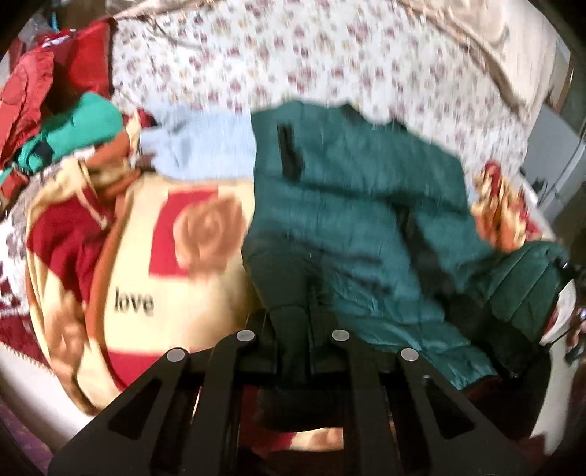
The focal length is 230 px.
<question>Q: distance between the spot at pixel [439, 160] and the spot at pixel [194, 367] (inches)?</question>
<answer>21.1</answer>
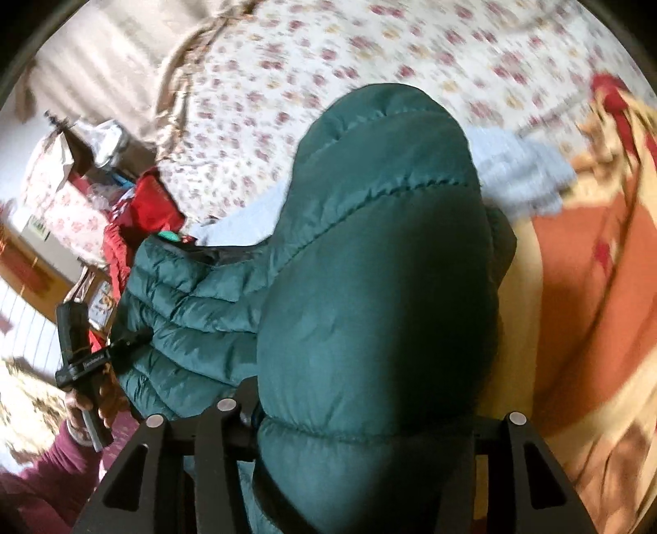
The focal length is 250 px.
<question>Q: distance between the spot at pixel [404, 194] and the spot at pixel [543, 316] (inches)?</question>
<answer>7.3</answer>
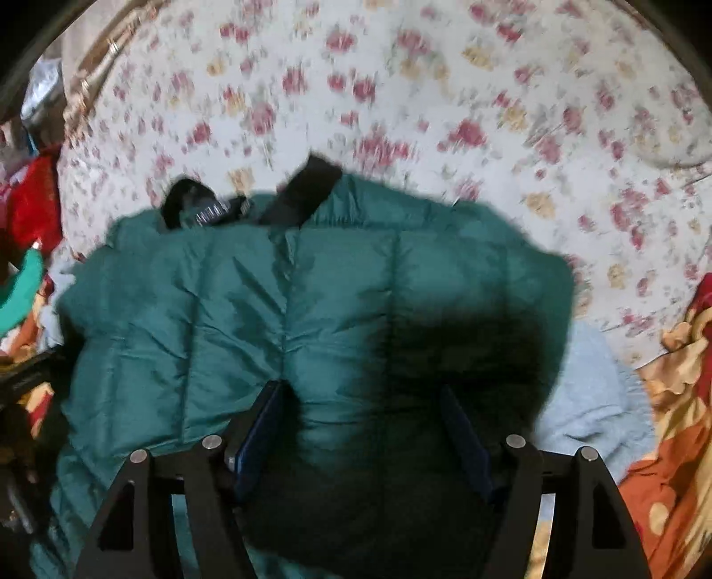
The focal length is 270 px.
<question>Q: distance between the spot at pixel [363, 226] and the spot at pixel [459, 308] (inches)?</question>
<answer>3.3</answer>
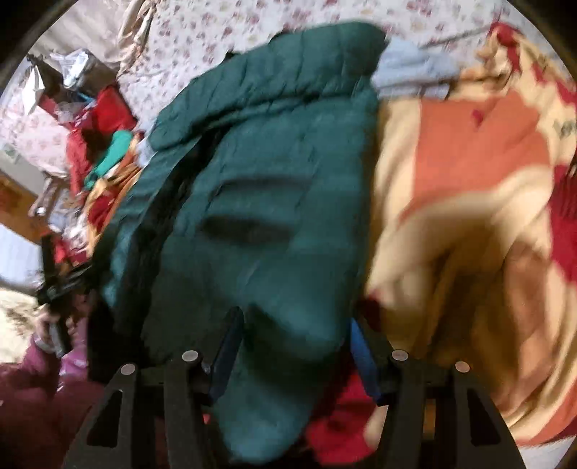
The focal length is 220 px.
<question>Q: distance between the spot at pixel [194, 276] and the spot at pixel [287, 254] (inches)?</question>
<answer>3.6</answer>
